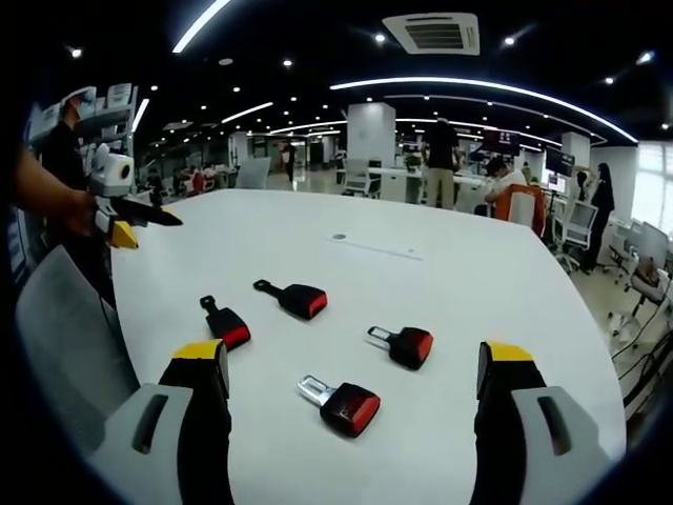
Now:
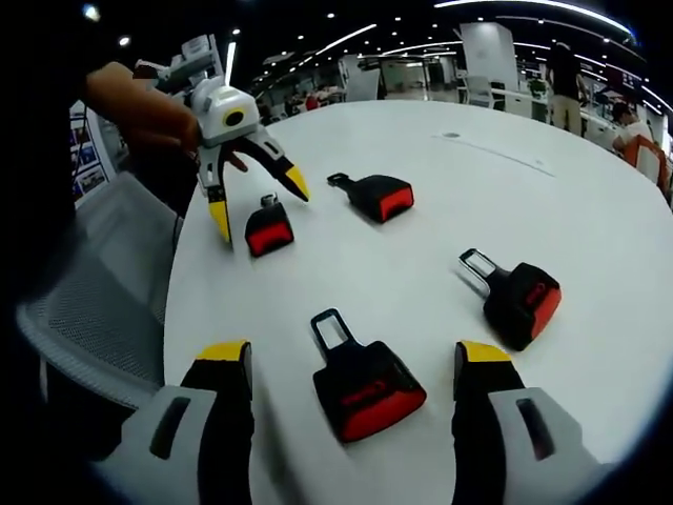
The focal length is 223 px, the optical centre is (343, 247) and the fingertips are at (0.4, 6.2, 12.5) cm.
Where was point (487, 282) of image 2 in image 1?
[387, 342]
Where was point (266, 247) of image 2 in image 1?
[232, 345]
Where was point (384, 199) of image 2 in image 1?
[310, 304]
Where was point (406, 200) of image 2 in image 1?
[323, 302]
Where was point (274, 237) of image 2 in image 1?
[238, 337]
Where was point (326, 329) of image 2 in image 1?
[309, 386]
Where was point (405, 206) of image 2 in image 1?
[323, 306]
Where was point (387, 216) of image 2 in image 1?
[313, 314]
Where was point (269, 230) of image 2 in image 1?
[234, 333]
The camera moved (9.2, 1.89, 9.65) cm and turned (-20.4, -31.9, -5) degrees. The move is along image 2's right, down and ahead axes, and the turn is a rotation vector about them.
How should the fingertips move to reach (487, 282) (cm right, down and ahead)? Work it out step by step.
Match in image 1: (387, 342)
Lens distortion: too large to triangulate
Depth ≈ 13.3 cm
Right of the camera ≈ 10.2 cm
Down from the camera ≈ 2.5 cm
From the fingertips = (right, down, depth) − fingertips = (10.2, 2.5, 13.3) − (0.4, 6.2, 12.5) = (9.8, -3.7, 0.8) cm
Would the fingertips close on that exact spot? no
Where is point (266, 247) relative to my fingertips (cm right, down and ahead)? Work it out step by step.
Match in image 1: (232, 345)
Lens distortion: too large to triangulate
Depth ≈ 22.9 cm
Right of the camera ≈ -8.3 cm
Down from the camera ≈ 0.0 cm
From the fingertips = (right, down, depth) − fingertips = (-8.3, 0.0, 22.9) − (0.4, 6.2, 12.5) = (-8.7, -6.2, 10.4) cm
Would the fingertips close on that exact spot? no
